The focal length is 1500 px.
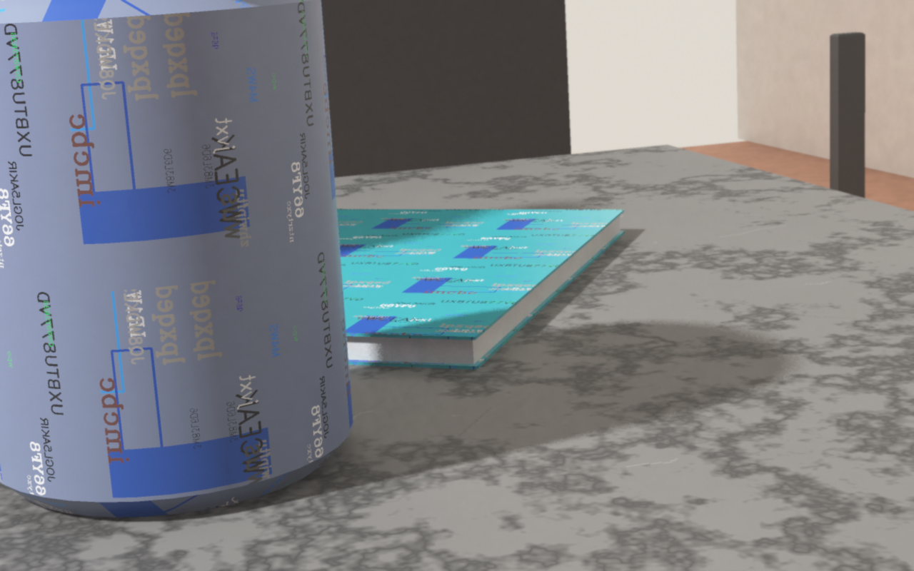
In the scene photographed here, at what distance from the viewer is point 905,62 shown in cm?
450.5

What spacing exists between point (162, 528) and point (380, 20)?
71.3 cm

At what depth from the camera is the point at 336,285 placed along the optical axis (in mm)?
358

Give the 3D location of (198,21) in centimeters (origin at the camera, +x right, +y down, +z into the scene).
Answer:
(-5.4, -5.5, 31.4)

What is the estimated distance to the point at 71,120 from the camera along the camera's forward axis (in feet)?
1.026

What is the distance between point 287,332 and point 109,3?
82 mm

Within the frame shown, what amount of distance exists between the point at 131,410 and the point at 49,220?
1.75 inches

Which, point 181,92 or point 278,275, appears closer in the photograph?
point 181,92

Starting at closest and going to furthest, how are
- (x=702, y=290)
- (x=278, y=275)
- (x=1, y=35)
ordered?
(x=1, y=35) < (x=278, y=275) < (x=702, y=290)

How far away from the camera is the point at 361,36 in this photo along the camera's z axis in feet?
3.293

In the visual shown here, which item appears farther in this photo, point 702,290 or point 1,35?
point 702,290

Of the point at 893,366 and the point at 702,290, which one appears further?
the point at 702,290

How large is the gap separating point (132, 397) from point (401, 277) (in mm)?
202

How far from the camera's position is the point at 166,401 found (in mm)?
327

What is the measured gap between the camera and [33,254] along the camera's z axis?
322mm

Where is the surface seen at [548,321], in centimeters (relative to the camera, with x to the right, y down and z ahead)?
(3.0, 1.2, 48.8)

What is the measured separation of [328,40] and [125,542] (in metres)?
0.708

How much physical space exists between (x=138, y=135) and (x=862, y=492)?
0.569 ft

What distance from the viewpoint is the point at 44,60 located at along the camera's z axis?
311 mm

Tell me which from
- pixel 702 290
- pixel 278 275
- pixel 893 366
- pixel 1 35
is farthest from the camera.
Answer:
pixel 702 290

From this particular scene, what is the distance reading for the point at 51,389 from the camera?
32.9cm

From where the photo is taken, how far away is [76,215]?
1.041ft

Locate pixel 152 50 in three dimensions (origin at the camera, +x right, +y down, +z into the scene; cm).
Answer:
(-6.3, -4.9, 31.1)
